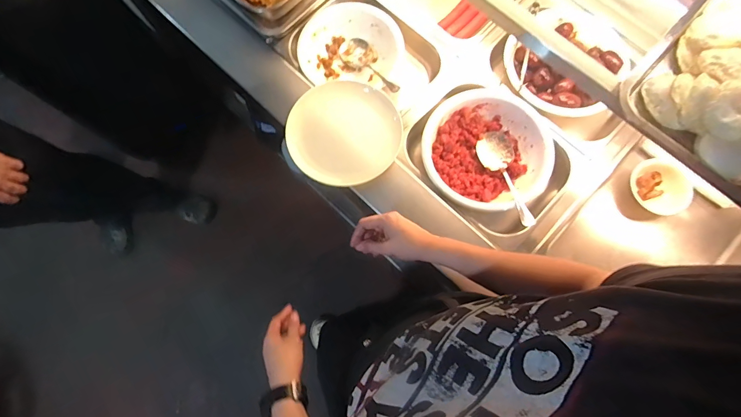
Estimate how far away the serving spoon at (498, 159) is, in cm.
74.0
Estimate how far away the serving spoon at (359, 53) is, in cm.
81.1
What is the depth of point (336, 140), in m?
0.709
